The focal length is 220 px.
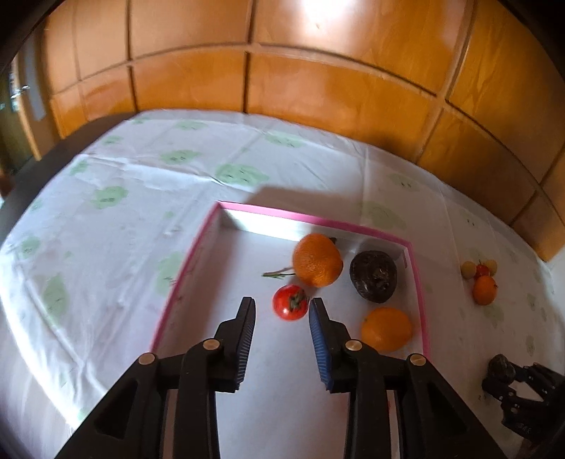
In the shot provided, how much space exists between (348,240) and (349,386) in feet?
0.48

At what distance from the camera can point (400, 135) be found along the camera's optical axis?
0.34 meters

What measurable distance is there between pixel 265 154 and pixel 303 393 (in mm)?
287

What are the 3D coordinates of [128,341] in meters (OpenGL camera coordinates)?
(-0.120, -0.075, -0.128)

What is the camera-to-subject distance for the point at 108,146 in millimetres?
300

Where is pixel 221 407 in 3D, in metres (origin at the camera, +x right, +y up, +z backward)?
(-0.040, -0.108, -0.112)

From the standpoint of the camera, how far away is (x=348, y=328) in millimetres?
157

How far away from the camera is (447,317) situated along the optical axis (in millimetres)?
174

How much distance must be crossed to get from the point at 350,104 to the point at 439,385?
17.16 inches

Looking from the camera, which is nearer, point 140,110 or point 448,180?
point 448,180

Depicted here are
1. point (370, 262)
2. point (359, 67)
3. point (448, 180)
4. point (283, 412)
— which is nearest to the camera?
point (283, 412)

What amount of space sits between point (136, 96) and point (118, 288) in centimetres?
60.3

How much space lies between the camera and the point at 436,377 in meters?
0.05

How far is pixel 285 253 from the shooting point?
0.19 m

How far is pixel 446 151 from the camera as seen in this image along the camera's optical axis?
0.32m

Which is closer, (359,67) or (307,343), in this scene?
(307,343)

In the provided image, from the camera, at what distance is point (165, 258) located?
0.584 feet
